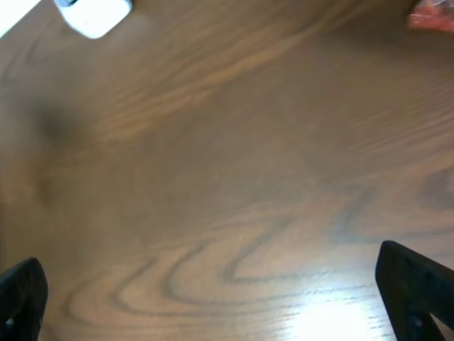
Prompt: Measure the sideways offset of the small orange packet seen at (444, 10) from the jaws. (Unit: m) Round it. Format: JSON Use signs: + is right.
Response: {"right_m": 0.22}

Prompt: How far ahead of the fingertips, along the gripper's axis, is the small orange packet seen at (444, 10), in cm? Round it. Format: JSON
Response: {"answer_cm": 26}

